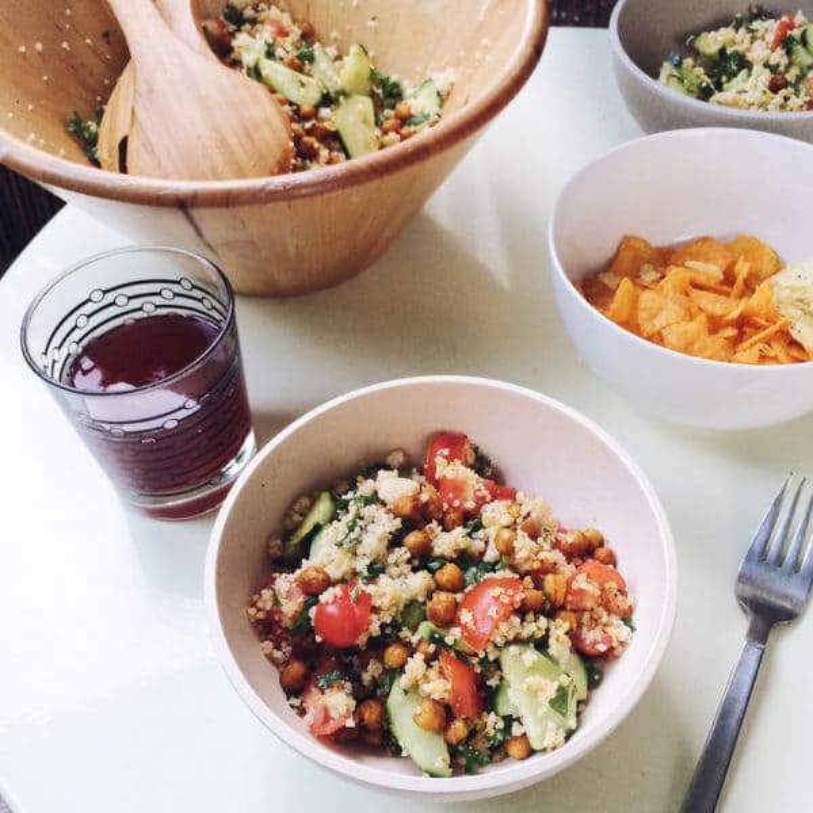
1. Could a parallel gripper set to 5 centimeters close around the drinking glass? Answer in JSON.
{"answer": false}
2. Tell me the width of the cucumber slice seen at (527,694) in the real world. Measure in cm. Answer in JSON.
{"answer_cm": 2.0}
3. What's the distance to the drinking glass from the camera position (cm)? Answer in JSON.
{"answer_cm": 49.8}
